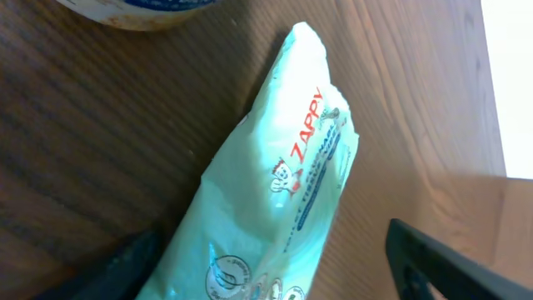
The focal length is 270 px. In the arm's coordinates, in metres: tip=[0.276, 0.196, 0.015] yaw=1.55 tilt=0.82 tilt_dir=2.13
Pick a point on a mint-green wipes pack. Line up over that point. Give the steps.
Mint-green wipes pack: at (283, 183)
Spot straight below the gripper: (263, 248)
Offset right in the picture ≈ 0.009 m
Offset up in the picture ≈ 0.022 m
Picture right, in the arm's axes = (cos(yaw), sin(yaw)) = (cos(1.55), sin(1.55)) = (0.021, 1.000)
Picture up, in the arm's axes = (-sin(yaw), cos(yaw)) = (-1.000, 0.021)
Move = offset right × picture right + offset up × picture up = 0.009 × (0.021, 1.000) + 0.022 × (-1.000, 0.021) = (-0.022, 0.009) m
Target = tip + move = (0.276, 0.196) + (-0.022, 0.009) = (0.254, 0.205) m
Length of the move = √((-0.022)² + 0.009²) = 0.024 m
Lined up to begin with (within 0.02 m)? 0.024 ≥ 0.02, so no
